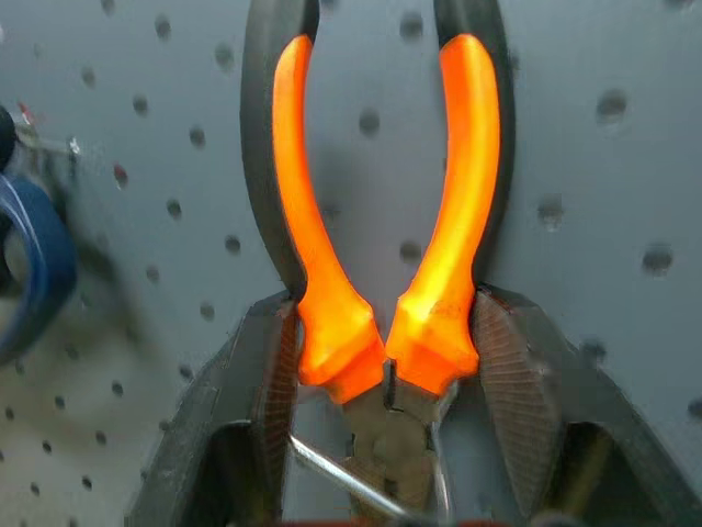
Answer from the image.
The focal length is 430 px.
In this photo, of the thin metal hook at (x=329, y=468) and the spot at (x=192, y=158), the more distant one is the spot at (x=192, y=158).
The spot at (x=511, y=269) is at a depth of 10.1 centimeters.
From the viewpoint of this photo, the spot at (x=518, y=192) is 9.8 centimeters away.
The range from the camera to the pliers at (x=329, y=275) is 8.8 centimeters.
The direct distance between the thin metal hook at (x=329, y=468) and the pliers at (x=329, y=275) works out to 4.9 centimeters.
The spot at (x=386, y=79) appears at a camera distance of 10.6 centimeters.
